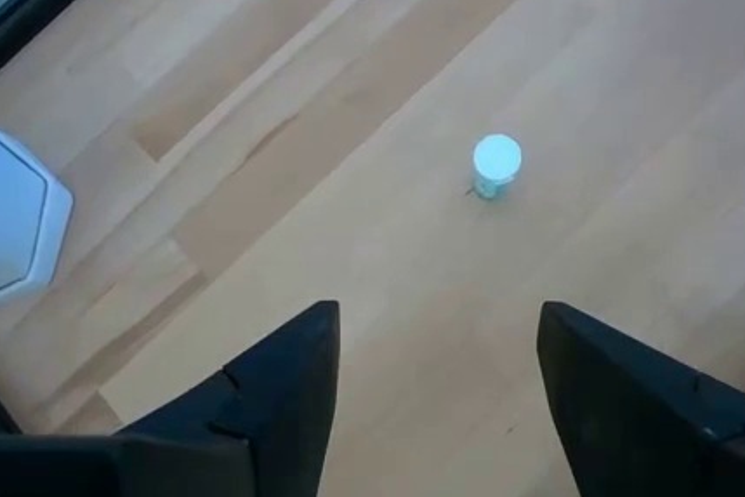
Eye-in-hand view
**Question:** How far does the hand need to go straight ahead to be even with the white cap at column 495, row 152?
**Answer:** 8.5 in from the fingertips.

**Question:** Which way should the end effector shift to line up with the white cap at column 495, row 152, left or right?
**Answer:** Right, that's it.

